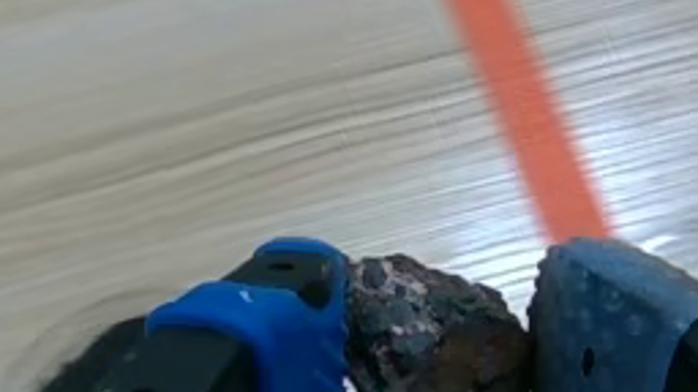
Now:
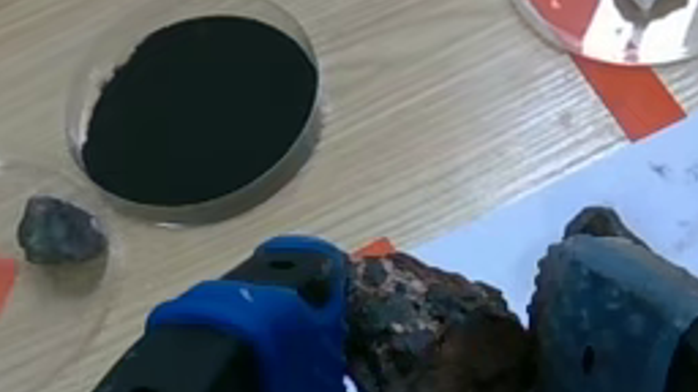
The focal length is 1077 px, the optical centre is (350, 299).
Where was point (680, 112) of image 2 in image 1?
out of view
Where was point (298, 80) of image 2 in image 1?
out of view
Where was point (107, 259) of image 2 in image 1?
out of view
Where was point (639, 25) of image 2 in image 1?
out of view
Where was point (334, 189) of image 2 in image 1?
out of view
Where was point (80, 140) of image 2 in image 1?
out of view
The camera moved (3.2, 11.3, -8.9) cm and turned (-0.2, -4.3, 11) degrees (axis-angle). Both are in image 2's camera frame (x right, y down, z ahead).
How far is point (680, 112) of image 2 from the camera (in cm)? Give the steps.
In image 1: out of view, so can't triangulate
Depth ≈ 34.2 cm
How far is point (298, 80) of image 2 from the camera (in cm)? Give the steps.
In image 1: out of view, so can't triangulate
Depth ≈ 37.0 cm
